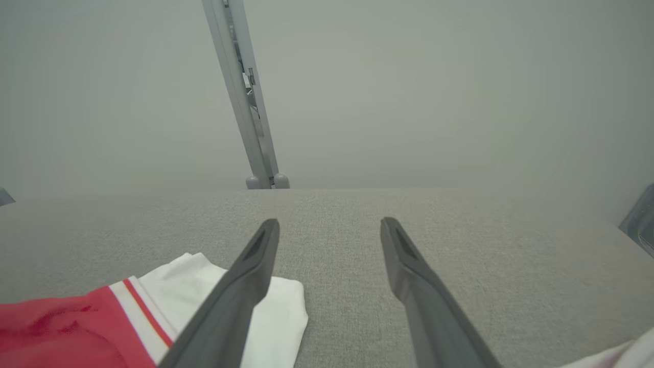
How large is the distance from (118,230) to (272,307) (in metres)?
0.27

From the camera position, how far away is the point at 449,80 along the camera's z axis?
0.51 metres

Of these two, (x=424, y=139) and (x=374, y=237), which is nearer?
(x=374, y=237)

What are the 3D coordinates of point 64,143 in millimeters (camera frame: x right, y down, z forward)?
(-751, -178, 693)

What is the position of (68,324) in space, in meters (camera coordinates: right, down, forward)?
(-0.168, 0.079, 0.156)

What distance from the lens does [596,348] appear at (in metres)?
0.17

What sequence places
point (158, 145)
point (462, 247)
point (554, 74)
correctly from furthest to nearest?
point (158, 145) > point (554, 74) > point (462, 247)

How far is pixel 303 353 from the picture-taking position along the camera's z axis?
183mm

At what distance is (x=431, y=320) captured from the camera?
0.07 metres

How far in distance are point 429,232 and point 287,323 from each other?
185 mm

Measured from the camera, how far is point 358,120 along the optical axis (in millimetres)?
581

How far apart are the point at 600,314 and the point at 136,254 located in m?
0.45

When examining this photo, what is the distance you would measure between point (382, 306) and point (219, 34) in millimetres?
585

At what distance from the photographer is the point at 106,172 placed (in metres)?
0.74

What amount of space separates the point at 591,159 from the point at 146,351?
863 millimetres

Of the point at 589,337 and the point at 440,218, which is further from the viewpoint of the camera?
the point at 440,218

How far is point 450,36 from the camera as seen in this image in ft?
1.52

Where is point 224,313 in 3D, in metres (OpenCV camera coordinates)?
(-0.026, 0.027, 0.063)

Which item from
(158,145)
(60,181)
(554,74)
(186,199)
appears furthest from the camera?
(60,181)

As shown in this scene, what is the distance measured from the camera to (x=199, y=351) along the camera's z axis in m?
0.05

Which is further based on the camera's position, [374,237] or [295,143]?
[295,143]

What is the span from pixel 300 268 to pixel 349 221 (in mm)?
92

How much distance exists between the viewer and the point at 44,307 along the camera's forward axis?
0.16 meters
